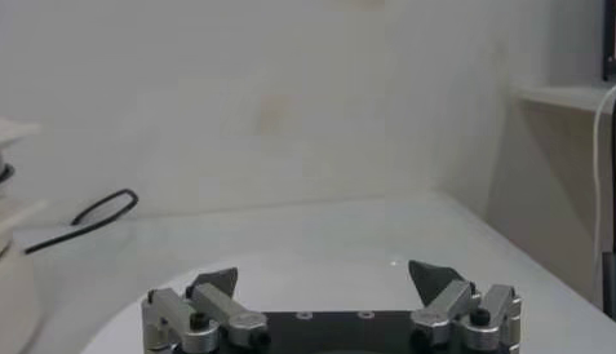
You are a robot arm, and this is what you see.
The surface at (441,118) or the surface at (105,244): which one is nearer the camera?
surface at (105,244)

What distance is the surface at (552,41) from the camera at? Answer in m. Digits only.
0.656

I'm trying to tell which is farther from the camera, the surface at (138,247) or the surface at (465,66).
surface at (465,66)

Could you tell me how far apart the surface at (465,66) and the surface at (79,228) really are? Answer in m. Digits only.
0.646

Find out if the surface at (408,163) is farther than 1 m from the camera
No

